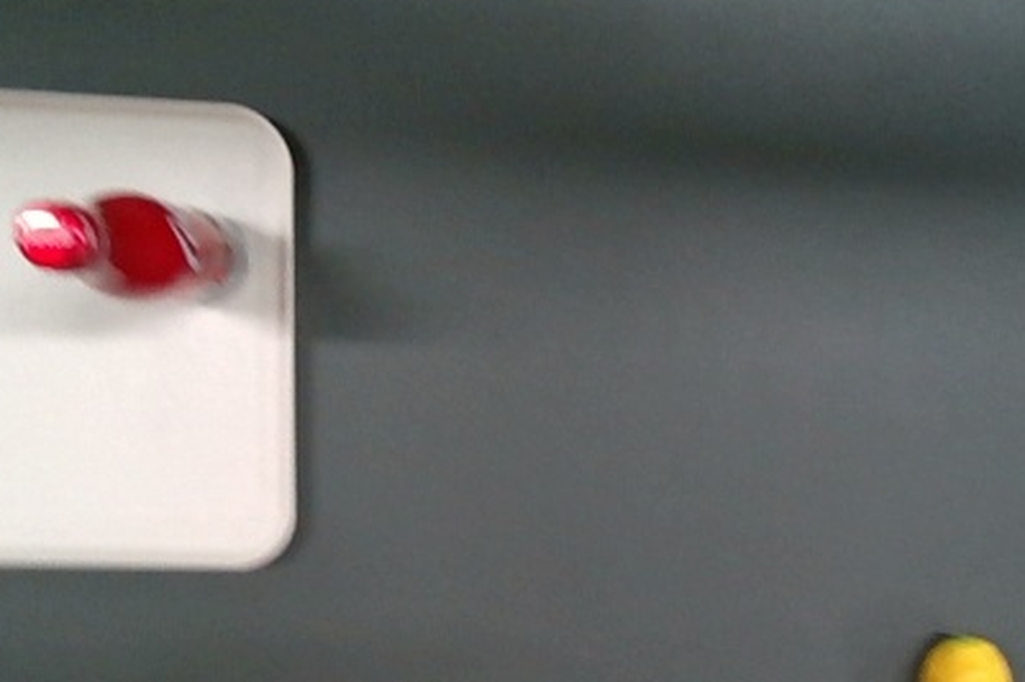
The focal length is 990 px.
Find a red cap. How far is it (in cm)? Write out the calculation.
Position in the image: (57, 234)
Edges: (57, 203), (57, 267)
Span in the image = 267 - 203 = 64 px
Physical span ≈ 2.5 cm
Distance from the camera = focal length * physical span / span in the image = 990 * 2.5 / 64 = 38.7 cm
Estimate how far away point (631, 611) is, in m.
0.63
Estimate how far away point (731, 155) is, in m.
0.59
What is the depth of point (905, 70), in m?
0.60
